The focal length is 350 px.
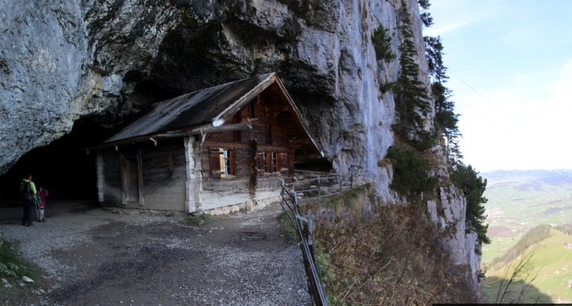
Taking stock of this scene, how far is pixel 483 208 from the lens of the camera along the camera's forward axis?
35.6m

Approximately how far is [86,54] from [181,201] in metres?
6.18

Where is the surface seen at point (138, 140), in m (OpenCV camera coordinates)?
(-5.97, -0.49, 14.55)

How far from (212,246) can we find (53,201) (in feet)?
47.1

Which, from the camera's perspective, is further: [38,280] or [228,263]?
[228,263]

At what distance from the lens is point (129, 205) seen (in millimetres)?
16324

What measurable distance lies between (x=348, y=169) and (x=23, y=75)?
1979cm

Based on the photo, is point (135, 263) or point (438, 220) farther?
point (438, 220)

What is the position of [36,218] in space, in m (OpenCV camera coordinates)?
(-9.75, 2.54, 14.19)

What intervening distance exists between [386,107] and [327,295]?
26.3 metres

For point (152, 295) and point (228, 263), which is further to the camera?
point (228, 263)

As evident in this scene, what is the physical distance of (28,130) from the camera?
26.9 feet

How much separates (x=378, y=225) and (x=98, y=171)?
13.7 meters

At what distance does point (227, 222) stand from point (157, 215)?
3.16 meters

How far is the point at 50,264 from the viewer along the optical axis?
319 inches

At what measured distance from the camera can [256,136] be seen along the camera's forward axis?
59.3 ft

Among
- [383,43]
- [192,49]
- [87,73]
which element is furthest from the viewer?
[383,43]

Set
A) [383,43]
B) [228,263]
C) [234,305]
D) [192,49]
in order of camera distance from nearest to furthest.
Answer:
[234,305], [228,263], [192,49], [383,43]

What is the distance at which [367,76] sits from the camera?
2563 cm

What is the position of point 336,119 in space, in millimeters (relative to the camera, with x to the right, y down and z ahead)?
(3418, -2267, 23698)

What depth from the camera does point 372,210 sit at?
1905 centimetres

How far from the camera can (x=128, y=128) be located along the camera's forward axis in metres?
16.9

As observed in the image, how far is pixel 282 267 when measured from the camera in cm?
804
